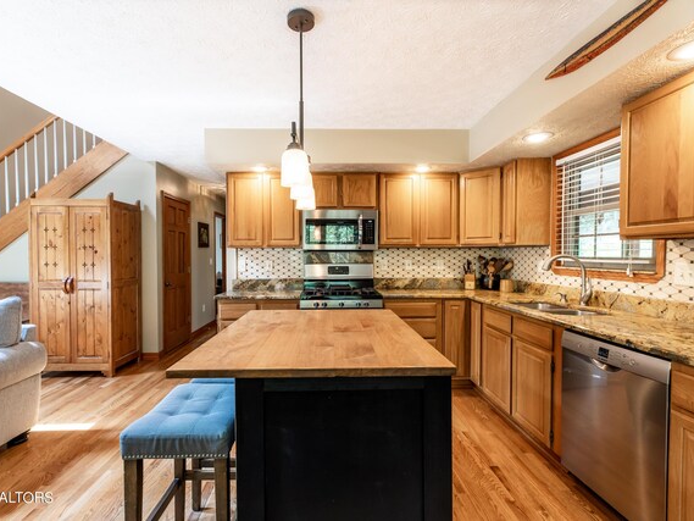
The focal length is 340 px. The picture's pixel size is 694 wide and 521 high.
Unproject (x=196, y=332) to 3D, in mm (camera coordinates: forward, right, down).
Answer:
(5502, -2450, 1171)

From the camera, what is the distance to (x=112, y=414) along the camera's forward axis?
9.01 feet

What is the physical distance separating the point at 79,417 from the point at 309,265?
240cm

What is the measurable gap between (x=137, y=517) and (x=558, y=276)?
338 centimetres

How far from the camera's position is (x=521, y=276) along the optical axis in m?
3.70

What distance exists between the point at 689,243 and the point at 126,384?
4.60m

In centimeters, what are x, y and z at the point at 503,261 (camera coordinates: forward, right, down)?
(391, 173, 1)

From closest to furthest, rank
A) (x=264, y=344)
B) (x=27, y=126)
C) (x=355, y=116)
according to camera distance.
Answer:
(x=264, y=344), (x=355, y=116), (x=27, y=126)

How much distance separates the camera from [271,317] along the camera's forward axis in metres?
2.11

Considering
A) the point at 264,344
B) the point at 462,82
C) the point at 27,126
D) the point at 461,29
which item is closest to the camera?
the point at 264,344

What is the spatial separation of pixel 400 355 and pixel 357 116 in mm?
2470

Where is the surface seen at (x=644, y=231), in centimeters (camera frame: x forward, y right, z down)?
(190, 159, -16)

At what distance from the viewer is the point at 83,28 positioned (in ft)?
6.05

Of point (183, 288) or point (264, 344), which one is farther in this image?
point (183, 288)

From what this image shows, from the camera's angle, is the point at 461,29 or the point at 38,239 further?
the point at 38,239

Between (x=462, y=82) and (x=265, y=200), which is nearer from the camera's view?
(x=462, y=82)

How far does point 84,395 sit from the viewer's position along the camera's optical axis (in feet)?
10.1

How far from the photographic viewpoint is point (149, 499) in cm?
180

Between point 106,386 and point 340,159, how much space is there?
10.6 ft

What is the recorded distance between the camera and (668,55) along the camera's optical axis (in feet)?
5.23

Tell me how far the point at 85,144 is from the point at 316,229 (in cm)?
317

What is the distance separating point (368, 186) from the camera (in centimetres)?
375

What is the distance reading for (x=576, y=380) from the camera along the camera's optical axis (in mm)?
1974
